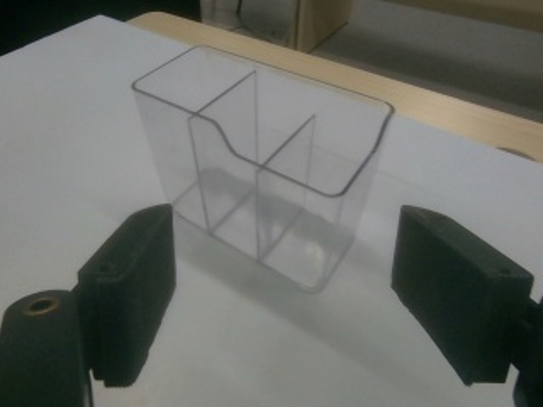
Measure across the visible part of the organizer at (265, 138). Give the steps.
Real size ~ 11.1 cm
Edge pixels: (219, 237), (272, 69)
Apparent size = sqrt((272 - 219)**2 + (237 - 69)**2) = 176 px
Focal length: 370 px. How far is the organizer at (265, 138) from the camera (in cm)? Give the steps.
Depth = focal length * real size / apparent size = 370 * 11.1 / 176 = 23.3 cm
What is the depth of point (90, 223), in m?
0.267
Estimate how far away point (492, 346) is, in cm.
6.9
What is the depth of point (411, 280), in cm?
9.2
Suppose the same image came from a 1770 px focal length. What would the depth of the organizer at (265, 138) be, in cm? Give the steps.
Depth = focal length * real size / apparent size = 1770 * 11.1 / 176 = 111.6 cm
